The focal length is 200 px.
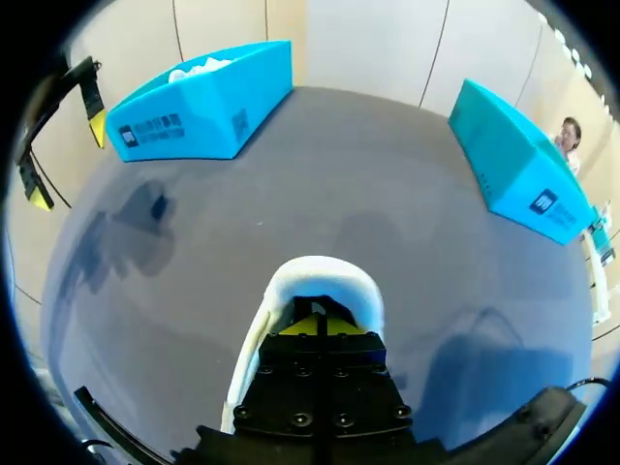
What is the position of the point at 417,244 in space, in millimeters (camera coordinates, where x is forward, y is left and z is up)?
(214, -105, -7)

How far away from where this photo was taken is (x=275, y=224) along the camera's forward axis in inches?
8.51

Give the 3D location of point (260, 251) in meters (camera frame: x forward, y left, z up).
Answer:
(0.200, 0.064, -0.013)

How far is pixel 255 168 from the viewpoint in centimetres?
25.8

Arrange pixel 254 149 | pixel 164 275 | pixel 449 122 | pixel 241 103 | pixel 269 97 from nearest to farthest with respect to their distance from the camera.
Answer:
pixel 164 275 → pixel 241 103 → pixel 254 149 → pixel 269 97 → pixel 449 122

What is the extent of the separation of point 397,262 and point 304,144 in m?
0.21

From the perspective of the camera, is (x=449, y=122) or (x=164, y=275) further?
(x=449, y=122)

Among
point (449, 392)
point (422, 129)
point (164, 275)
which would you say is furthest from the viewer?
point (422, 129)

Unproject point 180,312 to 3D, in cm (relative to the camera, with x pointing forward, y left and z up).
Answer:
(16.1, 14.6, -7.6)

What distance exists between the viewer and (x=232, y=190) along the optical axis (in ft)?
0.78

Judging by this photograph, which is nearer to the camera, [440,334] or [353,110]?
[440,334]

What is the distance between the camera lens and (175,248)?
0.638ft

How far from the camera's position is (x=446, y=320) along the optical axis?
0.17 metres

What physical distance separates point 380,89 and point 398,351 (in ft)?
4.44

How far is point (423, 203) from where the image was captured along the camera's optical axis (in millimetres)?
243

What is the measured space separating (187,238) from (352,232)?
191 millimetres

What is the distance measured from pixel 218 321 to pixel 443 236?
0.870 ft

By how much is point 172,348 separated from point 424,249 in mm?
293

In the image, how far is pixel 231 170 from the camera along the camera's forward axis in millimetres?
255

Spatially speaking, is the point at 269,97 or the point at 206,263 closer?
the point at 206,263

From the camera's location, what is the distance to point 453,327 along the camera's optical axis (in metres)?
0.17

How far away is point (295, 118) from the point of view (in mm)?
328

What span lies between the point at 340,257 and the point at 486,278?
195 millimetres
